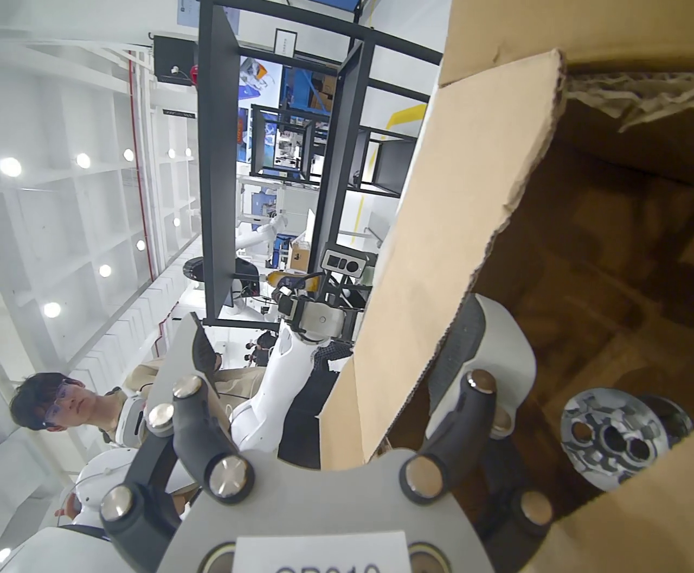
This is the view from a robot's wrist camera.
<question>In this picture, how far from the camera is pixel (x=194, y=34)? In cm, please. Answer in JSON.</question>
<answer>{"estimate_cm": 263.5}</answer>
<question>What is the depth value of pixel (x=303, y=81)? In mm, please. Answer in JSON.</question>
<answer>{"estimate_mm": 2790}</answer>
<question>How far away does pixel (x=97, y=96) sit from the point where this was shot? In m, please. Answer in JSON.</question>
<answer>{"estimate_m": 3.541}</answer>
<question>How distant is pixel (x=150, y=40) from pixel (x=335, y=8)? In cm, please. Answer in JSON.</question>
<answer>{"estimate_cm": 213.4}</answer>
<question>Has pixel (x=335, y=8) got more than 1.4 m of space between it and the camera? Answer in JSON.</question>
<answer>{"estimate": true}</answer>
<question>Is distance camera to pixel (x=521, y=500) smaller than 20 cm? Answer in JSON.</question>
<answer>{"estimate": true}</answer>
